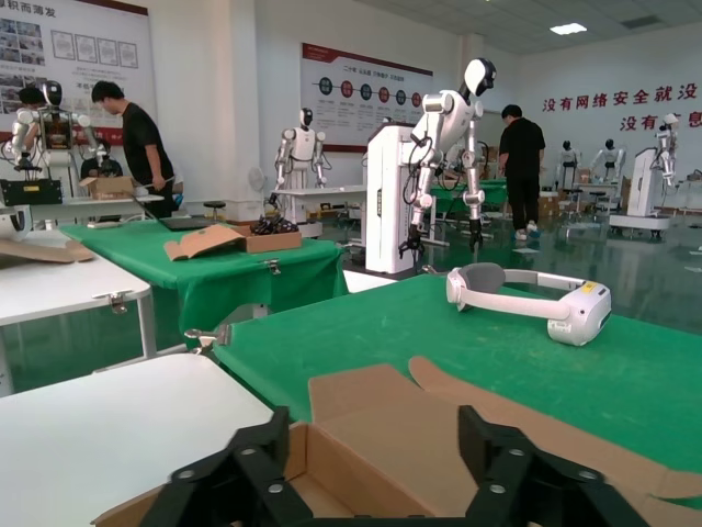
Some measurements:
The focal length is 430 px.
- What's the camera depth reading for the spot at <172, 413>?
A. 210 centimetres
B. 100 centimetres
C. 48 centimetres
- C
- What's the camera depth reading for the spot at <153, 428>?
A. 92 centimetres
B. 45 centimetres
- B
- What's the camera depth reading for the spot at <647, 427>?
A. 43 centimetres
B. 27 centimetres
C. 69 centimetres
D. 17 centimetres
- A
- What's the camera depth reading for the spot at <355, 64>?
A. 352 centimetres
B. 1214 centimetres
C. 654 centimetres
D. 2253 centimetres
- C
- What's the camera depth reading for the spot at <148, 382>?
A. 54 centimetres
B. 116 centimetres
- A
